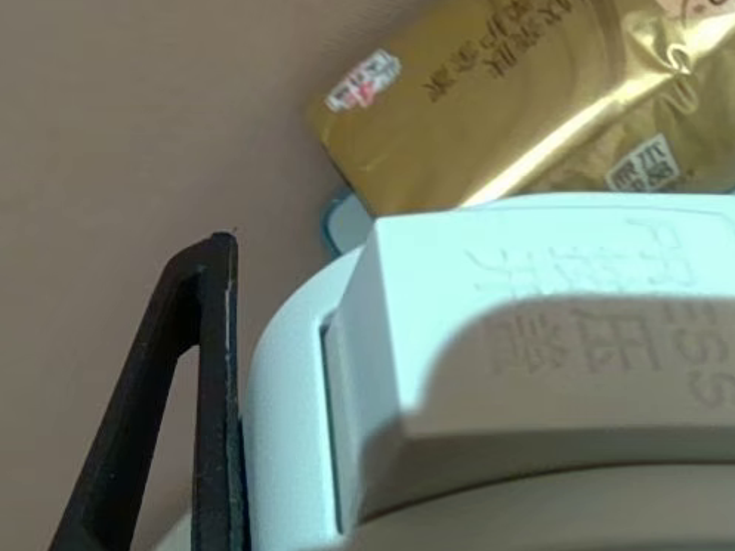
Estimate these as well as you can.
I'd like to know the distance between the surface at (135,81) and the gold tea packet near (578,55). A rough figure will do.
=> 14 cm
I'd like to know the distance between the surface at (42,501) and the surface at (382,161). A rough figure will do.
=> 25 cm
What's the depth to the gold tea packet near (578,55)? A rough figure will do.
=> 28 cm
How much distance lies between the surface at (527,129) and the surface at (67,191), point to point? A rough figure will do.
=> 16 cm
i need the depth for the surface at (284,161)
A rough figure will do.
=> 38 cm
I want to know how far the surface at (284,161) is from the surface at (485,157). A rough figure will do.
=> 12 cm
